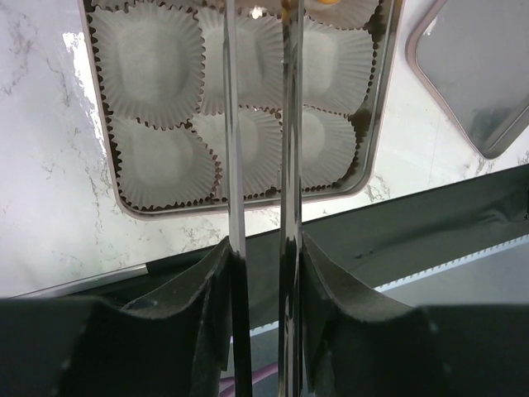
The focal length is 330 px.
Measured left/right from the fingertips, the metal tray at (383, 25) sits 7.9 centimetres right.
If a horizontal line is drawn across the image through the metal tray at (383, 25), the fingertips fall below it.
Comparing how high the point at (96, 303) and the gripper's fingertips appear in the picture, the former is lower.
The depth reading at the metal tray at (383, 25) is 21.7 centimetres.
